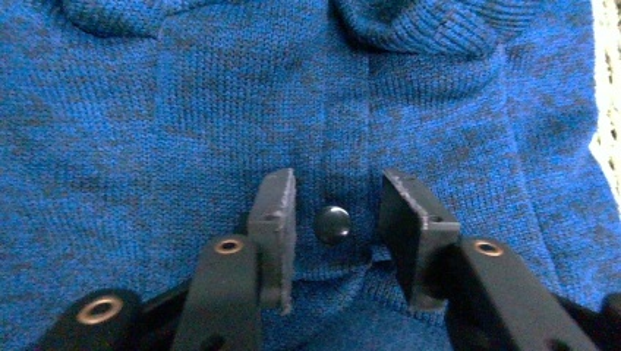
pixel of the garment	column 182, row 125
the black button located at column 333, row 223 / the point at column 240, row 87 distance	5.3 cm.
